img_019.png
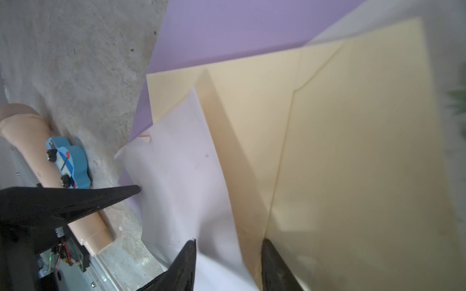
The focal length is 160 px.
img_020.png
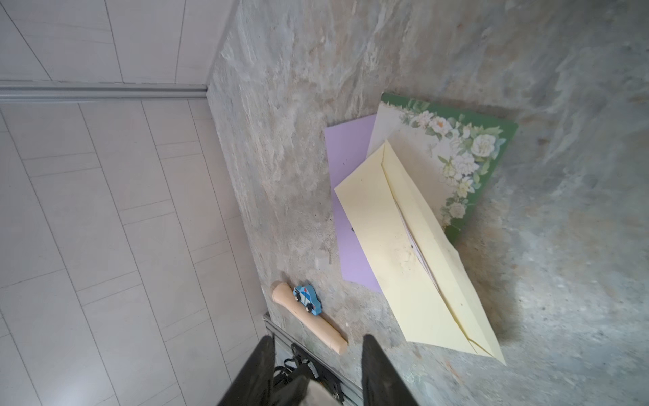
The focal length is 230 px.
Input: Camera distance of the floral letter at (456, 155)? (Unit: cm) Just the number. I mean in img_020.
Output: 19.3
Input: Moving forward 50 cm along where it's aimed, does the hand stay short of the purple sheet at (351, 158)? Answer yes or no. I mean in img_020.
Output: no
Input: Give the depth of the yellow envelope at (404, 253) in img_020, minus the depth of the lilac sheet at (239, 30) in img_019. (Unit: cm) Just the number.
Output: 18.6
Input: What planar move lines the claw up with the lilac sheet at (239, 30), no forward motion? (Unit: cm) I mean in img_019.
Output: right by 0.8; up by 10.2
